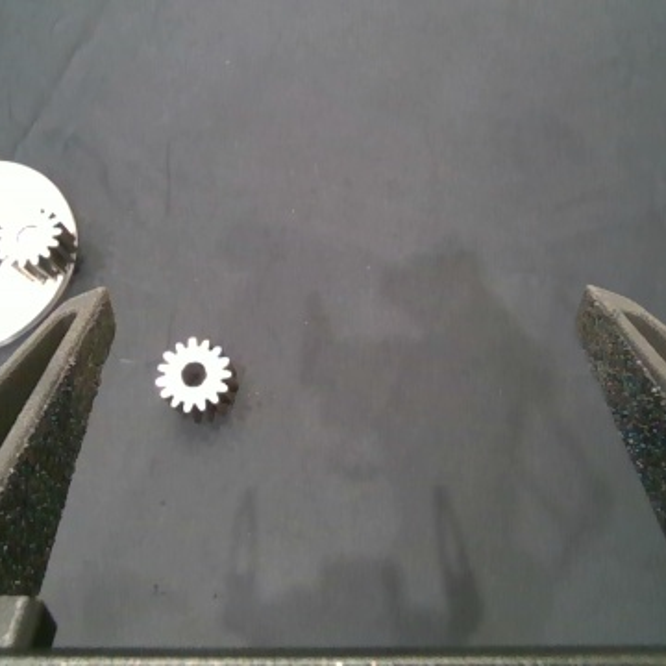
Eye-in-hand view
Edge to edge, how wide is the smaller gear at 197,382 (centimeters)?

4.2

